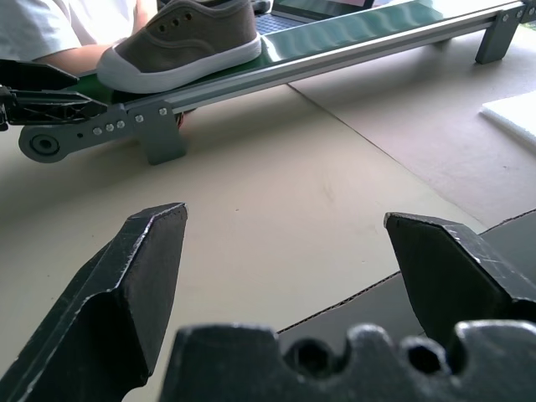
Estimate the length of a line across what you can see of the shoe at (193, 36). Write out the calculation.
Actual span ≈ 15.1 cm
Opposite edges: (97, 71), (254, 15)
Span in the image = sqrt((254 - 97)^2 + (71 - 15)^2) = 167 px
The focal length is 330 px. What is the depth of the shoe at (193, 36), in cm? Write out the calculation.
Distance = focal length * actual span / span in the image = 330 * 15.1 / 167 = 29.8 cm
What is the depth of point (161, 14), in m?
0.28
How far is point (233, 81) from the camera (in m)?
0.31
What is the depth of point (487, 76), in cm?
41.9
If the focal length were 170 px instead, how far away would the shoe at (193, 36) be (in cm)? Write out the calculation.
Distance = focal length * actual span / span in the image = 170 * 15.1 / 167 = 15.4 cm
